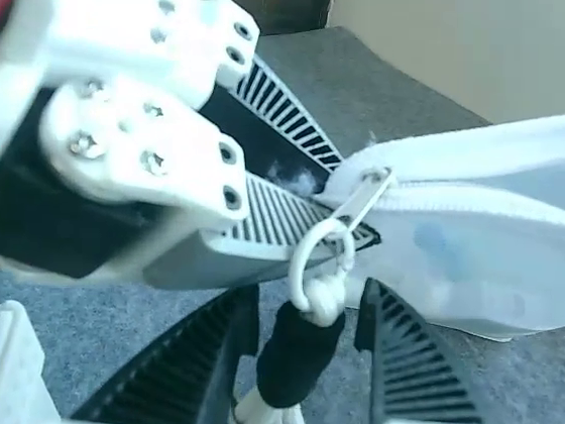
* **point (191, 229) depth value:** 4 inches
* **the black bead near (300, 358) depth value:** 5 inches
* **point (423, 116) depth value:** 21 inches
